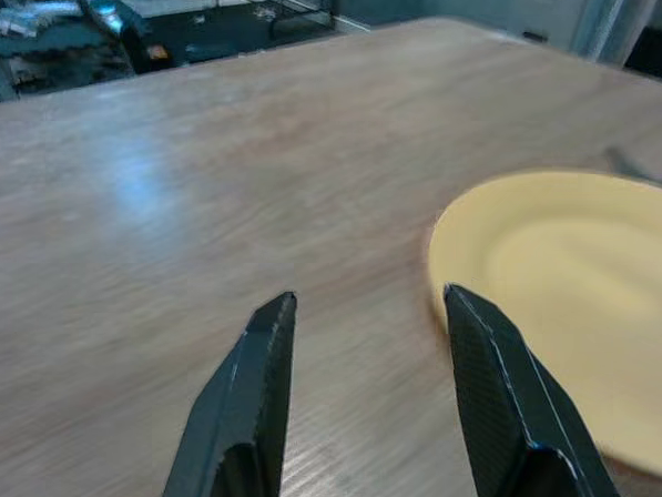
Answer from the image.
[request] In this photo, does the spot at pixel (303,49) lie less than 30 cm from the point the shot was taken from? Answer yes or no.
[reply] no
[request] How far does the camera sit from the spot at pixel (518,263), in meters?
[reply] roughly 0.26 m
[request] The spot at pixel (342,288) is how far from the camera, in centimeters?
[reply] roughly 25 cm
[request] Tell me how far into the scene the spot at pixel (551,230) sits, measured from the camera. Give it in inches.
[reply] roughly 11 in
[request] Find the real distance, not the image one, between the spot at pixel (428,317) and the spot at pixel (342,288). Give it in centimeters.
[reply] roughly 5 cm
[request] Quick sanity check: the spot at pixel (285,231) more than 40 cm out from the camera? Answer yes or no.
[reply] no
